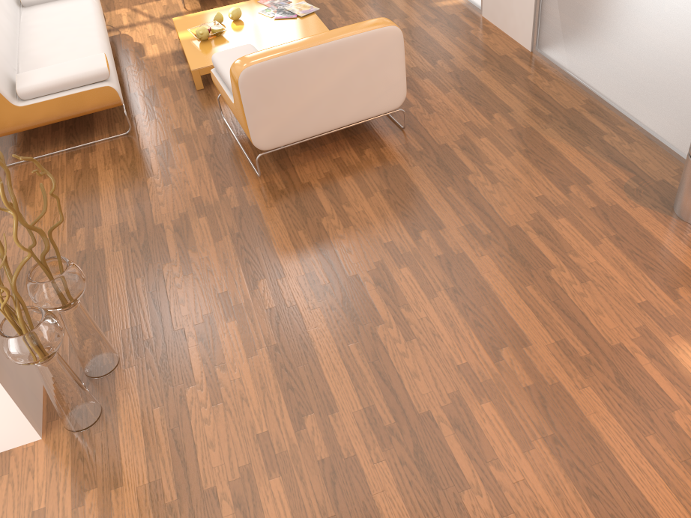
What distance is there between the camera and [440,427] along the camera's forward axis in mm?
2361

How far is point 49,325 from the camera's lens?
222cm

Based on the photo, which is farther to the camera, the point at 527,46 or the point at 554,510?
the point at 527,46

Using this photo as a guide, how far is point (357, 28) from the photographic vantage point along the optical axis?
3.39 metres

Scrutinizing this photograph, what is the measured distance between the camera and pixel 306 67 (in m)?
3.35

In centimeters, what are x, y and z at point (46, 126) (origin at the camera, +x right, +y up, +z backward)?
(-196, 87, -439)

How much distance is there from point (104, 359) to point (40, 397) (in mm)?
284

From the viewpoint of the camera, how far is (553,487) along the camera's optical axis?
2144 millimetres

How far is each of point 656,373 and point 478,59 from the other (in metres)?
2.67

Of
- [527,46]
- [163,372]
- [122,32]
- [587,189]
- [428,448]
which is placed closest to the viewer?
[428,448]

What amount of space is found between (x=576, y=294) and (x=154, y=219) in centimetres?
212

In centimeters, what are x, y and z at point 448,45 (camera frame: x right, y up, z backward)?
(72, 149, -463)

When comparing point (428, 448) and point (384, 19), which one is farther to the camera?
point (384, 19)

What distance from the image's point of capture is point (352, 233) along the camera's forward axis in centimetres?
322

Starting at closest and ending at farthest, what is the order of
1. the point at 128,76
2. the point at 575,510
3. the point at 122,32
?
the point at 575,510, the point at 128,76, the point at 122,32

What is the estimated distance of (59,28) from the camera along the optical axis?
468cm

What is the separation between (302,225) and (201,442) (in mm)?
1255

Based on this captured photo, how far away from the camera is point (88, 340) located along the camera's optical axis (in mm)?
2596

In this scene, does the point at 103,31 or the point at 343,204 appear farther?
the point at 103,31

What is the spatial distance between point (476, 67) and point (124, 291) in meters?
2.66

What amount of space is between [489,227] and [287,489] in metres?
1.56

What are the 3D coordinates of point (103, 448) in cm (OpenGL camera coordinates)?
(-89, -70, -245)

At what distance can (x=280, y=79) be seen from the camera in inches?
131
